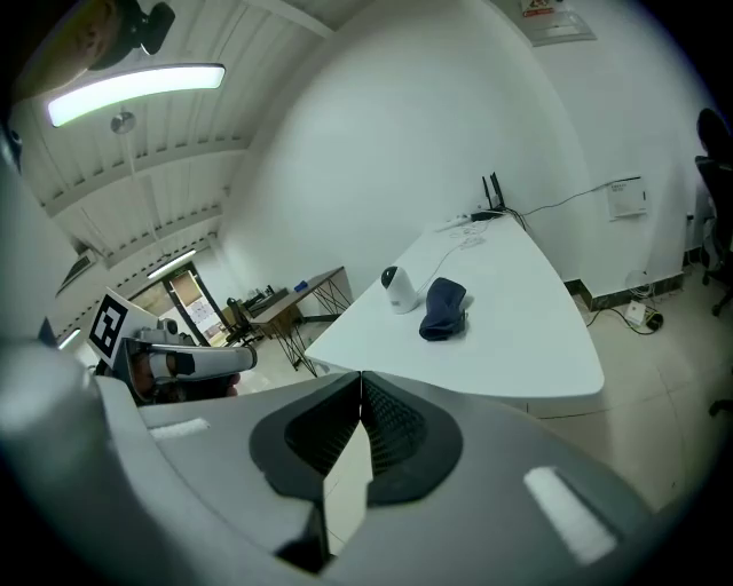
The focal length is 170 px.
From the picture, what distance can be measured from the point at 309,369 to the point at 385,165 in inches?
76.03

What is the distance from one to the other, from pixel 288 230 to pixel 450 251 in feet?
6.28

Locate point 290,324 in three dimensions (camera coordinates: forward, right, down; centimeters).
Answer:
(276.3, -125.7, 63.6)

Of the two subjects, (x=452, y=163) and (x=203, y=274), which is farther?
(x=203, y=274)

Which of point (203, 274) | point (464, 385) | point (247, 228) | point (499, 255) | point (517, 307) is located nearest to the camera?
point (464, 385)

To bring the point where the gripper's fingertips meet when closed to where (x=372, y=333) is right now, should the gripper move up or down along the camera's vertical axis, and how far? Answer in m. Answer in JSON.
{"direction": "down", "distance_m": 0.056}

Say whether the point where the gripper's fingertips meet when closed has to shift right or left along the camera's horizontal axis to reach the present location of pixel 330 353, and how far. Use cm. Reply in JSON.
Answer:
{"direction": "left", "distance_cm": 7.5}

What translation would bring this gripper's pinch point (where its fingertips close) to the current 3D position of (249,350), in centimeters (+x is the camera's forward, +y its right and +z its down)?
(2.7, -9.7, 0.4)

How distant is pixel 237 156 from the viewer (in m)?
1.71

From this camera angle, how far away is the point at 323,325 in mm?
2459

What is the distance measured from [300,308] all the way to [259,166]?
2161mm

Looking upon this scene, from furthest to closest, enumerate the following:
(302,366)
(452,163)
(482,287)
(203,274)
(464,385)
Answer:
(203,274)
(302,366)
(452,163)
(482,287)
(464,385)

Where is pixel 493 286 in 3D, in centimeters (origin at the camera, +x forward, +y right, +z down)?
(31.9, 27.5, -0.1)

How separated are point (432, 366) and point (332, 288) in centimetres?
184.3

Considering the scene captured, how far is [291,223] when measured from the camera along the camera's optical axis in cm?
186.7

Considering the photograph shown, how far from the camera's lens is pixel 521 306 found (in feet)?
0.76

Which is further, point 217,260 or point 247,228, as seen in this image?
point 217,260

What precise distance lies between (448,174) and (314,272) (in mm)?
1741

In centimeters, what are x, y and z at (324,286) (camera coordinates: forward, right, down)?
(205.6, -48.1, -0.5)

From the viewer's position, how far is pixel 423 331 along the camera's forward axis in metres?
0.28

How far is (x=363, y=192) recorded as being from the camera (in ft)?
4.26

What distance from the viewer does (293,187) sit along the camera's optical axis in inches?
62.32

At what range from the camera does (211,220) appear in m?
2.66

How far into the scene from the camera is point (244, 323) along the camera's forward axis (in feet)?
10.22

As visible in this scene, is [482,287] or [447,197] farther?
[447,197]

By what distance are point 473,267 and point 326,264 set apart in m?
1.67

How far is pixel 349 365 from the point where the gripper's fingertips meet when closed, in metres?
0.24
